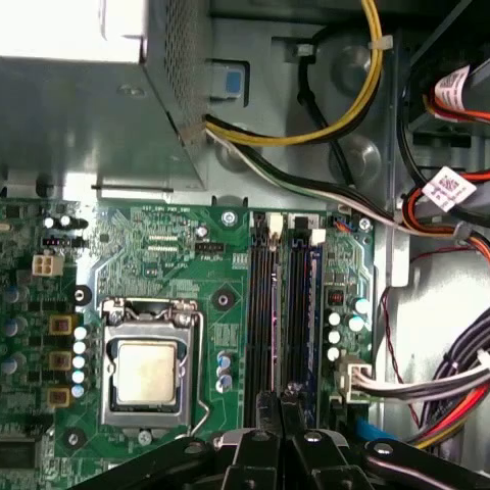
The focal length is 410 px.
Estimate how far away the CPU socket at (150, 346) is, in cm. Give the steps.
True size ≈ 6.5 cm
Opposite edges: (149, 426), (152, 300)
Size in pixels = √((152 − 149)² + (426 − 300)²) = 126 px
Distance from the camera = focal length × true size / size in pixels = 410 × 6.5 / 126 = 21.2 cm
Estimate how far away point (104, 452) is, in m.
0.209
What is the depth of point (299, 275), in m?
0.205
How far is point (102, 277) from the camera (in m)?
0.211
